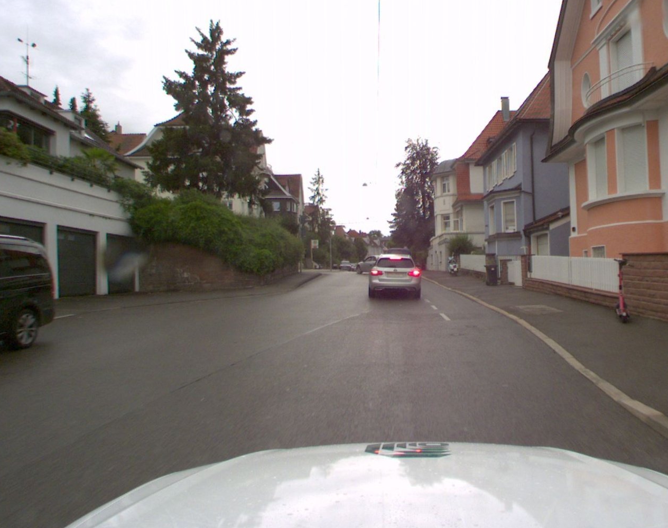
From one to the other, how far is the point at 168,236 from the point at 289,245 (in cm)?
589

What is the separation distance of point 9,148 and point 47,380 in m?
11.6

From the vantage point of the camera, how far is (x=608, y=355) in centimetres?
660

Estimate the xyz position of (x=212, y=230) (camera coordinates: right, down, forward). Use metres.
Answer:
(-5.01, -1.45, 22.78)

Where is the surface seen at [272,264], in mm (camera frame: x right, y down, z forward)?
(-2588, -35, 23828)

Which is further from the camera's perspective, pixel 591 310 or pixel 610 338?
pixel 591 310

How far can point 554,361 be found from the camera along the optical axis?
6.69 meters

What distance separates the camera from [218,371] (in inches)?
271

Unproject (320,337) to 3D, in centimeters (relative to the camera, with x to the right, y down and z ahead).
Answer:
(-17, 128, 924)

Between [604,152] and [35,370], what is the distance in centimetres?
1449

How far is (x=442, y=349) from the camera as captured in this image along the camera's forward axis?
7847 millimetres

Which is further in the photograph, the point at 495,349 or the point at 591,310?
the point at 591,310

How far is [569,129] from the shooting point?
1529 cm

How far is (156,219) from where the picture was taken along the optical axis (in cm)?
2267

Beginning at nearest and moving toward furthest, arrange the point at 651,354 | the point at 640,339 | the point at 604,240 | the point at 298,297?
1. the point at 651,354
2. the point at 640,339
3. the point at 604,240
4. the point at 298,297

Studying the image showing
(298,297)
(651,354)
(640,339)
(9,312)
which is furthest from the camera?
(298,297)

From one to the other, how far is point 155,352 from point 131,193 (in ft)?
55.2

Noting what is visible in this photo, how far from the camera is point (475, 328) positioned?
9.88 metres

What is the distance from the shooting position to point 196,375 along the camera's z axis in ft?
22.0

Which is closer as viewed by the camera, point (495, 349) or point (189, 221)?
point (495, 349)

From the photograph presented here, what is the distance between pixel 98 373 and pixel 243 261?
16071mm

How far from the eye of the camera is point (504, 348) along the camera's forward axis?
7.79m

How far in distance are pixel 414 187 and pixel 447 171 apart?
889cm
